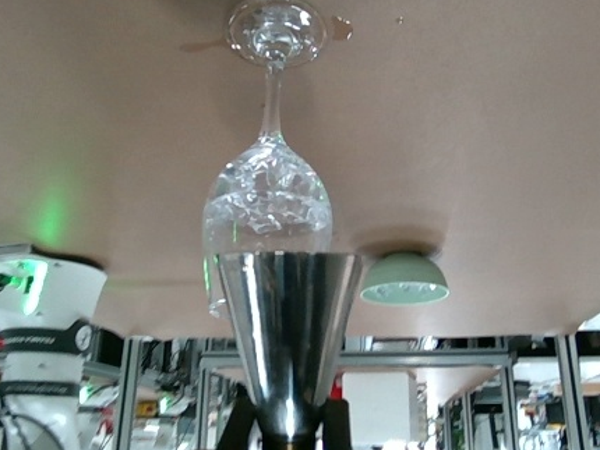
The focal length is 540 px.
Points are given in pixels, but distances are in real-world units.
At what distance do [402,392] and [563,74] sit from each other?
1.95 metres

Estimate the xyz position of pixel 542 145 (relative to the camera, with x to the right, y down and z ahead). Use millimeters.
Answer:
(230, -76, 506)

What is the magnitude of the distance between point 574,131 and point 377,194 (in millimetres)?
215

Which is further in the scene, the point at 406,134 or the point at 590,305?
the point at 590,305

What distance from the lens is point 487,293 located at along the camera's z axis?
102.4 centimetres

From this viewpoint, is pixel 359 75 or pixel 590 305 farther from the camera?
pixel 590 305

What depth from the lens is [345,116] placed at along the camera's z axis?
18.51 inches

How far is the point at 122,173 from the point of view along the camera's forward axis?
1.908ft

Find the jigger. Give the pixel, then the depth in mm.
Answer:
(289, 325), 141 mm

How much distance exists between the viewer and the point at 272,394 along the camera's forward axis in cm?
14.2

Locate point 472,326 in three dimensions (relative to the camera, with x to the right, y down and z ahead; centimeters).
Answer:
(43.6, 25.8, 134.0)

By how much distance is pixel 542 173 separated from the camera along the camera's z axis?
55.8 cm

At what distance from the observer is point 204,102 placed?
45.7 centimetres

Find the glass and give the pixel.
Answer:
[268, 191]

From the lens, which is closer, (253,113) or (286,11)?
(286,11)

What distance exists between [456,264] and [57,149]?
59.7 cm

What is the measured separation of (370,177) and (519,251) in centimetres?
34.1

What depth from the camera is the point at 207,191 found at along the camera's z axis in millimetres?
619

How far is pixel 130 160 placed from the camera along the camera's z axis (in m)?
0.55
